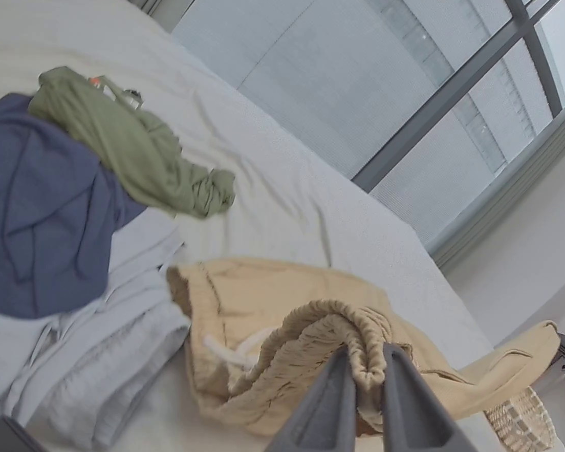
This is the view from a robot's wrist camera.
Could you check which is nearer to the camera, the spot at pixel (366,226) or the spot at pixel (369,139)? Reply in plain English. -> The spot at pixel (366,226), it seems.
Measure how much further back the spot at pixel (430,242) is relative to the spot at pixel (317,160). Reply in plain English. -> The spot at pixel (430,242) is farther by 73.1 centimetres.
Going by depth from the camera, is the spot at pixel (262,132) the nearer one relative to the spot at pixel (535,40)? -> Yes
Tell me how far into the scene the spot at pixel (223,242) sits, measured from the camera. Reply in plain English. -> 37.3 centimetres from the camera.
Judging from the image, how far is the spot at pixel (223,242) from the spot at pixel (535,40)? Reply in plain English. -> It's about 227.1 centimetres.
